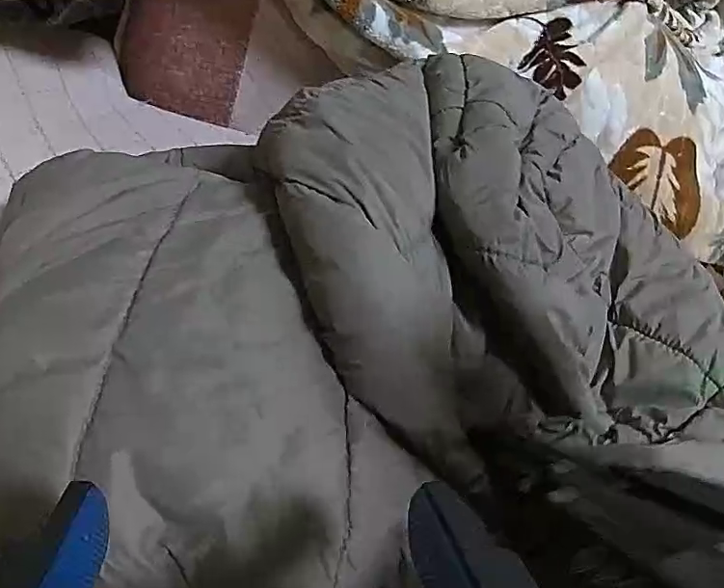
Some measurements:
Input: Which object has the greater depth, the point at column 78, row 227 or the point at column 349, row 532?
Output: the point at column 78, row 227
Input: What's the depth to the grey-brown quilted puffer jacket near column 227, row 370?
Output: around 0.161 m
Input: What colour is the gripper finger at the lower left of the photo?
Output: Blue and black
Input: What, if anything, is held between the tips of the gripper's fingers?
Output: Nothing; the fingers are open
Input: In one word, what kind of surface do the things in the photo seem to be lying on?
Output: Bed
